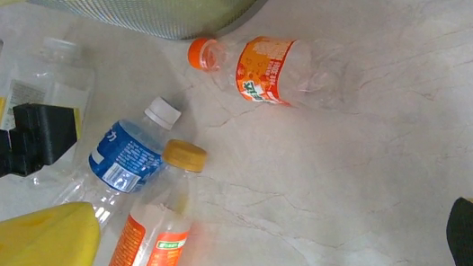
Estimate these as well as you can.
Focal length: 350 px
<question>Quick one: tapping the orange-label bottle @ (263, 59) to move it farther from the orange-and-white labelled bottle @ (155, 234). left or right side, as seen in the image?</question>
<answer>left</answer>
<question>Which side of the orange-and-white labelled bottle @ (155, 234), left or right as the camera sees it, would you poke so that it slides farther from the orange-label bottle @ (263, 59)?</question>
<answer>right</answer>
<question>Rejecting the object shown higher in the frame, which of the orange-and-white labelled bottle @ (155, 234) or the orange-label bottle @ (263, 59) would be chosen?</question>
<answer>the orange-and-white labelled bottle</answer>
